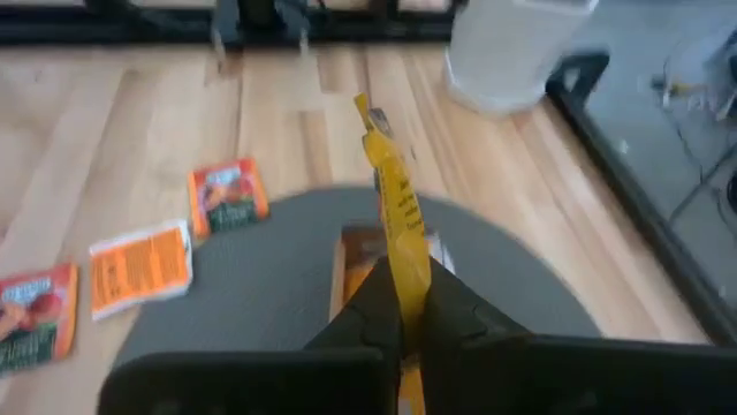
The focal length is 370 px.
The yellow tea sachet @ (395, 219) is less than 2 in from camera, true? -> no
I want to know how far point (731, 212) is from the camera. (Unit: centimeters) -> 149.7 cm
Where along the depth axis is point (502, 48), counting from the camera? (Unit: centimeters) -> 38.7 cm
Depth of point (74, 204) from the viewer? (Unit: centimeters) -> 32.9 cm
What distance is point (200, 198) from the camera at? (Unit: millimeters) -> 341 mm
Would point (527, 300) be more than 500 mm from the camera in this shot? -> no
